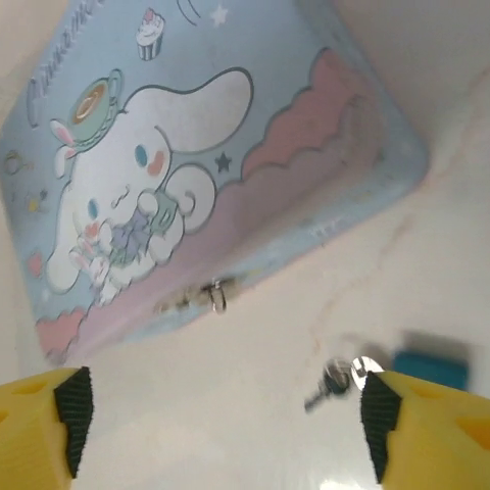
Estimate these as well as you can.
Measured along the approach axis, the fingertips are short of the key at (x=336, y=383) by 59mm.
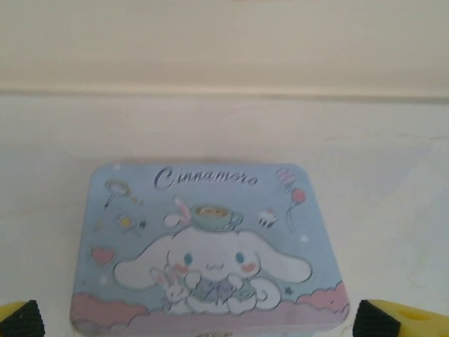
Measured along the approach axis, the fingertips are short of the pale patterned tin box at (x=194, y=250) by 113mm.
